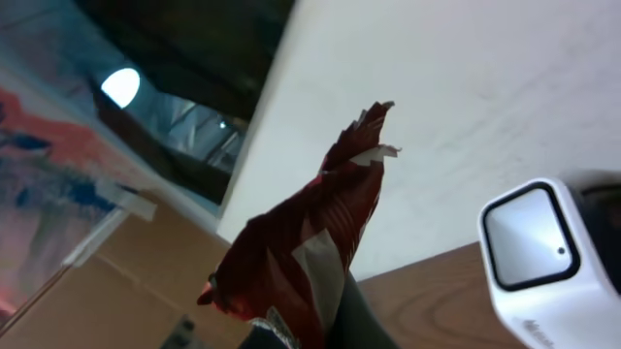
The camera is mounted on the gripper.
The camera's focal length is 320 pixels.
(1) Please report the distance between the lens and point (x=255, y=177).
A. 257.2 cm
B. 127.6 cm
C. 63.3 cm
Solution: C
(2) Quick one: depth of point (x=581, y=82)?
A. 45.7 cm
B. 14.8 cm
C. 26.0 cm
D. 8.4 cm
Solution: C
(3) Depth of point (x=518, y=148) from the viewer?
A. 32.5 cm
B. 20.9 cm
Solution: A
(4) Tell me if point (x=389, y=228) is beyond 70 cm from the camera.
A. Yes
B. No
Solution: B
